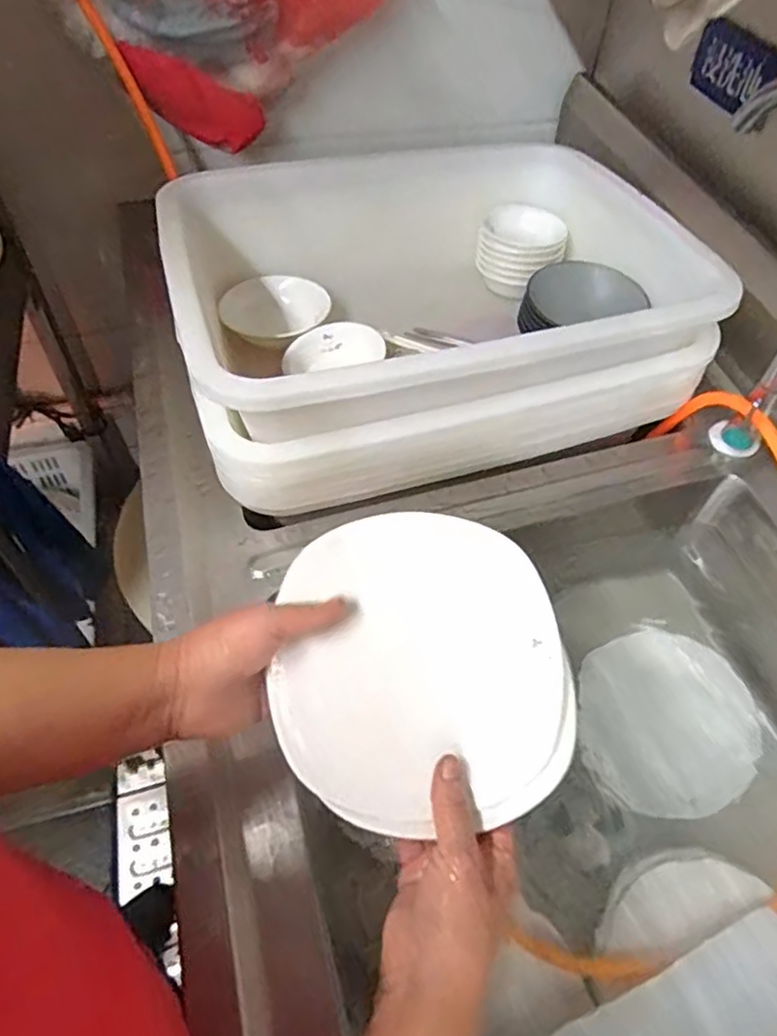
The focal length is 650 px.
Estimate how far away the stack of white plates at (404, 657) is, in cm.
43.8
